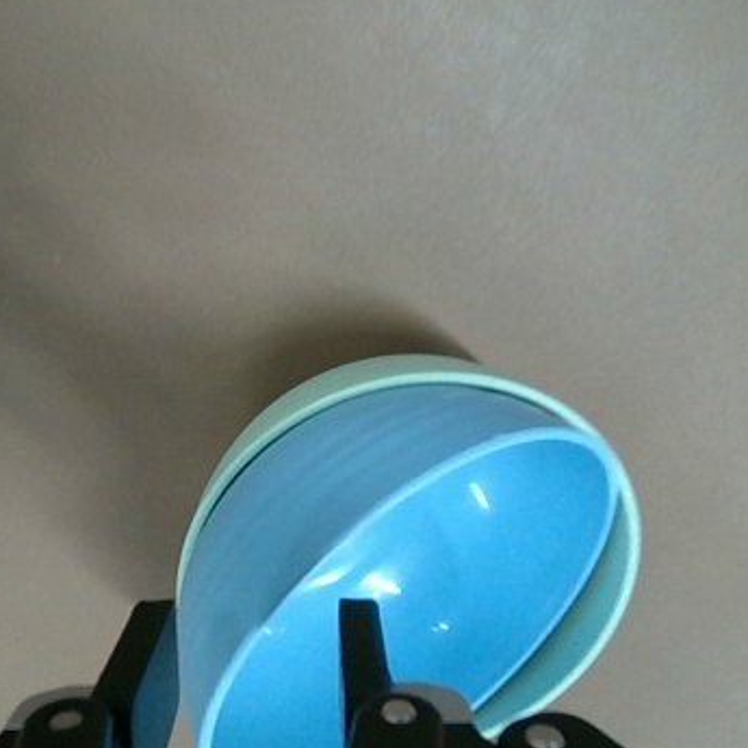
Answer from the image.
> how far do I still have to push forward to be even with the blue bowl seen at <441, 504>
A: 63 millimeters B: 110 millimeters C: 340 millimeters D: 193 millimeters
B
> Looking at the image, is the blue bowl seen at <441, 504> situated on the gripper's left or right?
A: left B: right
B
